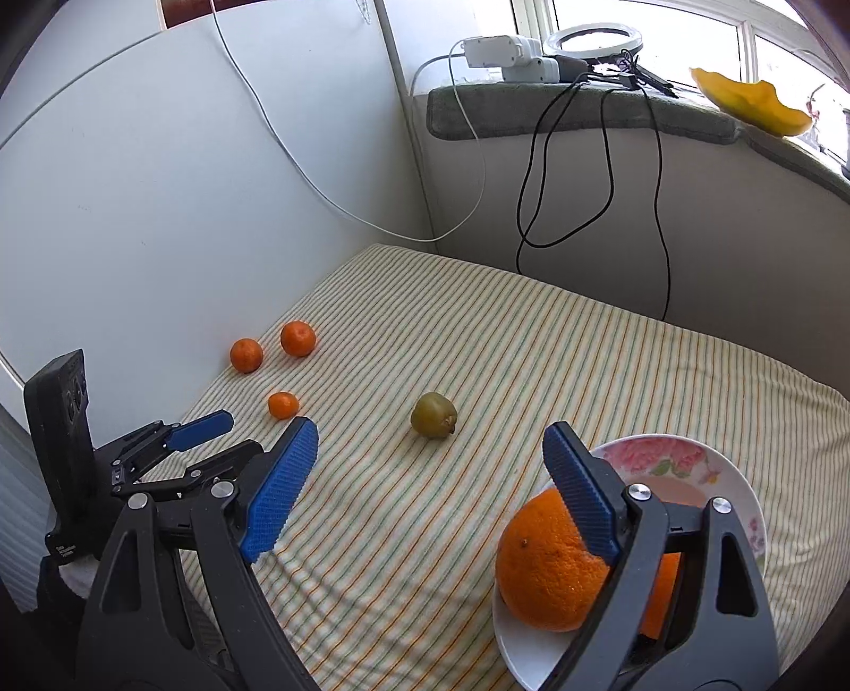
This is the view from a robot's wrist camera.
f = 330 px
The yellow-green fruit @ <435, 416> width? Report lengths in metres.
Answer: about 0.032 m
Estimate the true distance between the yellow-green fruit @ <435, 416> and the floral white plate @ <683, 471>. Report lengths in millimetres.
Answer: about 178 mm
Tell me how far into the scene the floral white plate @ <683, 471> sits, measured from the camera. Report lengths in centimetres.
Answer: about 14.8 cm
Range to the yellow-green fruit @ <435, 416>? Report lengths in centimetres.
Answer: about 22.3 cm
